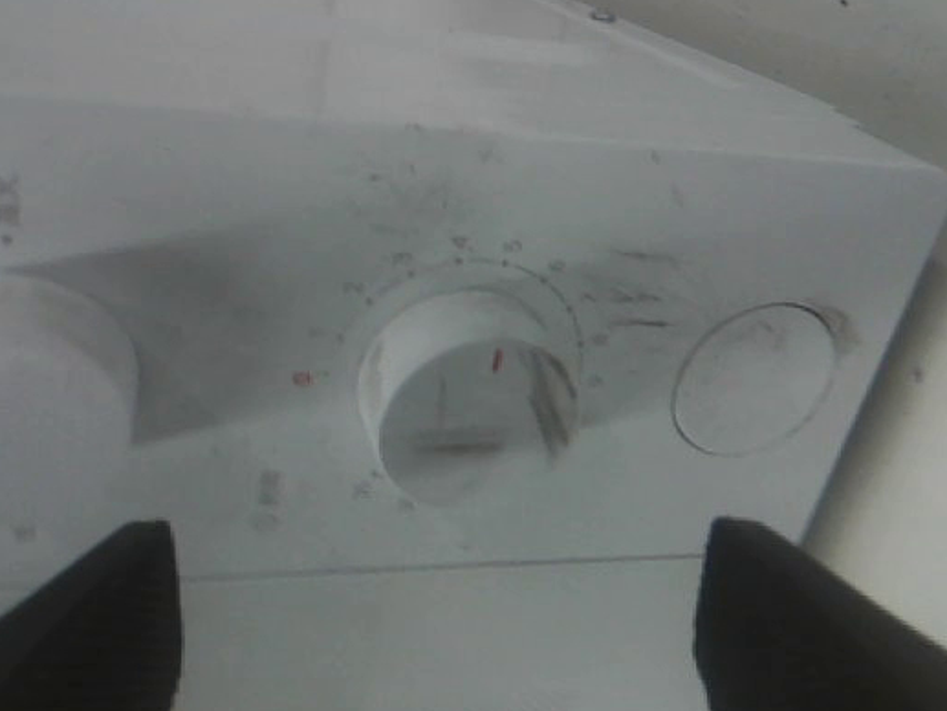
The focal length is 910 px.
You point straight at the round button after moving 2.6 inches right and 0.1 inches up.
The gripper's remaining advance to be level with the round button is 2.7 inches.
